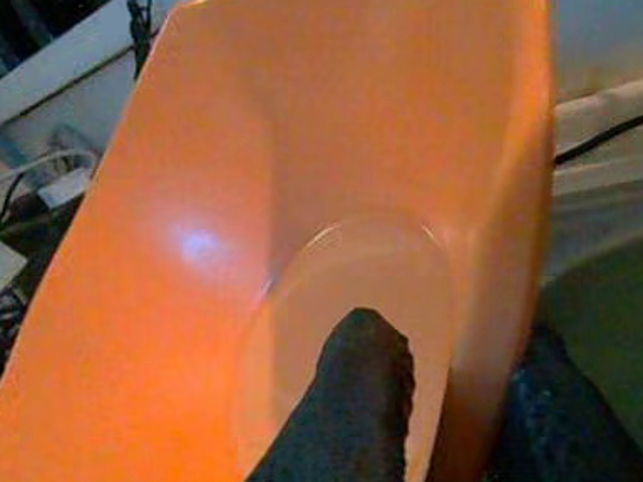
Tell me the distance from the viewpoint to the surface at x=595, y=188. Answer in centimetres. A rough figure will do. Around 38 centimetres.
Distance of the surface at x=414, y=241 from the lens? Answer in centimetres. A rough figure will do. Around 17 centimetres.
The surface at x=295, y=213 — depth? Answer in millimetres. Around 212 millimetres.
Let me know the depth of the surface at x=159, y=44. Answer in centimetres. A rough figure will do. Around 22 centimetres.
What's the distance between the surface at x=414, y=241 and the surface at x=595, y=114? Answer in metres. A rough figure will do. Around 0.29 metres.
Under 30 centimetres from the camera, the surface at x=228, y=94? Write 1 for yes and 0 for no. 1
